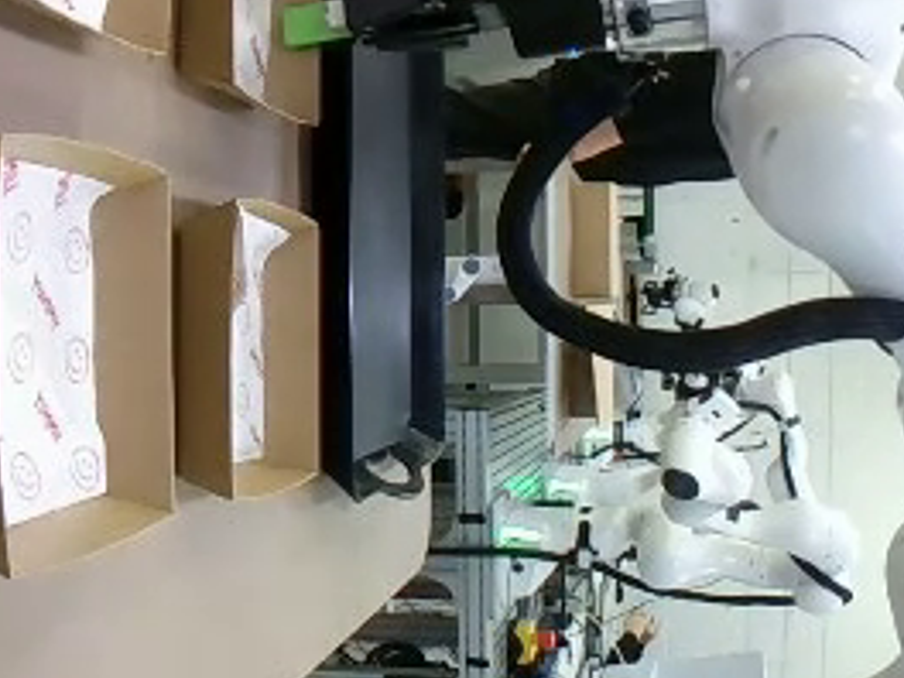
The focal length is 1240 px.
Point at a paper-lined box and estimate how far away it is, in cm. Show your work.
Pixel: (53, 227)
Opposite edges: (53, 138), (53, 566)
Size in pixels = 566 - 138 = 428 px
Physical size ~ 15.9 cm
Distance = focal length * physical size / size in pixels = 1240 * 15.9 / 428 = 46.1 cm
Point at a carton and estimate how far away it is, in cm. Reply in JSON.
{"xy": [210, 241], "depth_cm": 58.8}
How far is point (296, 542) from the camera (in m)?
0.797
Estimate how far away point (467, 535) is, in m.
2.555
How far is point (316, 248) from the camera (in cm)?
73.7
